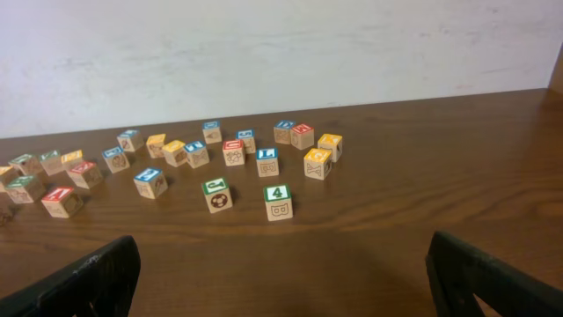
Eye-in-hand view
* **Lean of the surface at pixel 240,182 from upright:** 90 deg
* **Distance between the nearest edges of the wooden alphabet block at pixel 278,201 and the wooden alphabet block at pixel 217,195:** 4.6 cm
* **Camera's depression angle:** 32 deg
